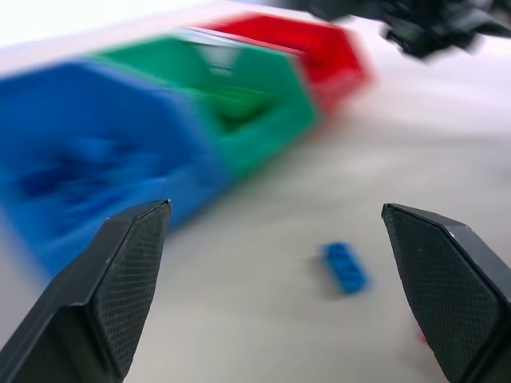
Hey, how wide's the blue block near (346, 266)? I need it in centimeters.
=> Best guess: 2.0cm.
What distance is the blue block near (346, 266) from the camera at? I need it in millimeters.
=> 189mm from the camera.
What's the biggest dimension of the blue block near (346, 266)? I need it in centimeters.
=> My estimate is 3.5cm.
